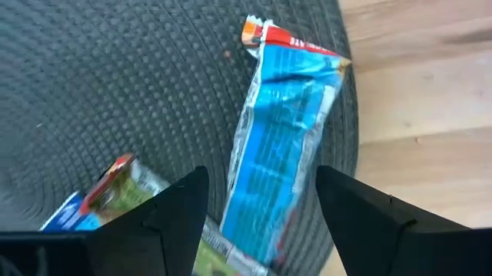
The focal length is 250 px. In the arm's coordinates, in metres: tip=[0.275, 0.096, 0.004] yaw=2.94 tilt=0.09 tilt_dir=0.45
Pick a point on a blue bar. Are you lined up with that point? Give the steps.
Blue bar: at (288, 160)
Going straight down, the gripper lands at: (269, 180)
Gap right in the image ≈ 0.007 m
Gap up in the image ≈ 0.014 m
Image right, in the arm's axes = (cos(yaw), sin(yaw)) = (cos(2.94), sin(2.94)) = (-0.980, 0.200)
Image up, in the arm's axes = (-sin(yaw), cos(yaw)) = (-0.200, -0.980)
Move = gap right × image right + gap up × image up = 0.007 × (-0.980, 0.200) + 0.014 × (-0.200, -0.980) = (-0.010, -0.012) m
New position = tip + move = (0.275, 0.096) + (-0.010, -0.012) = (0.265, 0.084) m
Distance to move = √((-0.010)² + (-0.012)²) = 0.016 m
Lined up (within 0.02 m)? 0.016 < 0.02, so yes
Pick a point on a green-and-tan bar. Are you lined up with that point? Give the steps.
Green-and-tan bar: at (126, 200)
Going straight down, the gripper lands at: (269, 180)
Gap right in the image ≈ -0.066 m
Gap up in the image ≈ -0.012 m
Image right, in the arm's axes = (cos(yaw), sin(yaw)) = (cos(2.94), sin(2.94)) = (-0.980, 0.200)
Image up, in the arm's axes = (-sin(yaw), cos(yaw)) = (-0.200, -0.980)
Move = gap right × image right + gap up × image up = -0.066 × (-0.980, 0.200) + (-0.012) × (-0.200, -0.980) = (0.067, -0.001) m
New position = tip + move = (0.275, 0.096) + (0.067, -0.001) = (0.342, 0.095) m
Distance to move = √(0.067² + (-0.001)²) = 0.067 m
Lined up (within 0.02 m)? 0.067 ≥ 0.02, so no
